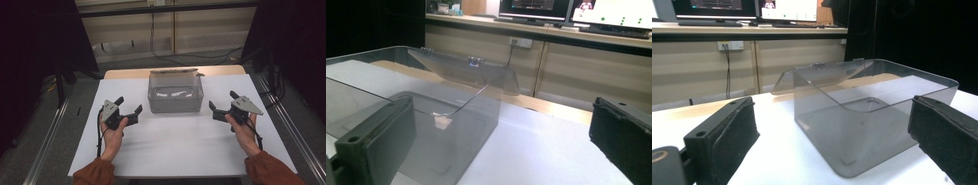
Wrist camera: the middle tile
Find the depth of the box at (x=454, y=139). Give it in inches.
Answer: 6.8 inches.
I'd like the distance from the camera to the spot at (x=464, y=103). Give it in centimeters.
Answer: 35.9 centimeters.
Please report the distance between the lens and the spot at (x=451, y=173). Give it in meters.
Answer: 0.192 meters.
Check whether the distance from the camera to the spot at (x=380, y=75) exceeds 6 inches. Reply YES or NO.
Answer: YES.
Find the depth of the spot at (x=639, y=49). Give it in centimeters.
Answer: 86.1 centimeters.
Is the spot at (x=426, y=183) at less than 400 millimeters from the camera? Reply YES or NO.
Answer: YES.
